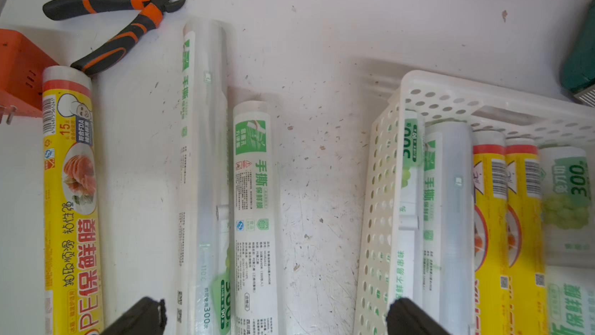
approach-axis distance from fingertips to the basket near column 375, row 221 = 5.2 in
fingertips to the yellow roll near column 71, row 202 along approach axis = 4.9 in
the white roll near column 255, row 221 forward distance from tips along the tool axis = 4.5 in
side shift to align with the basket near column 375, row 221 = right: 3.9 in
